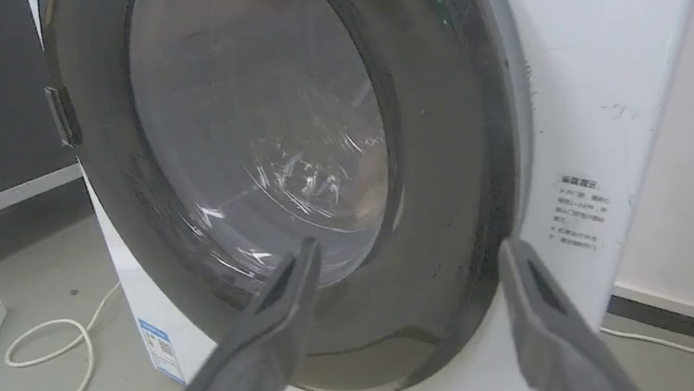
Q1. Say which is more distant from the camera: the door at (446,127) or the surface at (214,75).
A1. the surface at (214,75)

